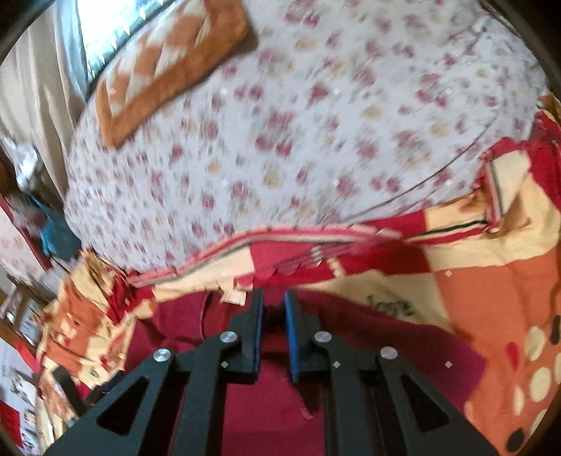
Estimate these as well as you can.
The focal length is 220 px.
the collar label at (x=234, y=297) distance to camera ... 30.4 cm
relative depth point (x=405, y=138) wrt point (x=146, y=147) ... -12.0 cm
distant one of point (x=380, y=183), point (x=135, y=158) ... point (x=135, y=158)
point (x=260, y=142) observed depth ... 28.7 cm
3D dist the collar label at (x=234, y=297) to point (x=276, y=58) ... 35.9 cm
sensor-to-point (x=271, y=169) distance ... 29.5 cm
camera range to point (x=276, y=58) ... 23.1 cm
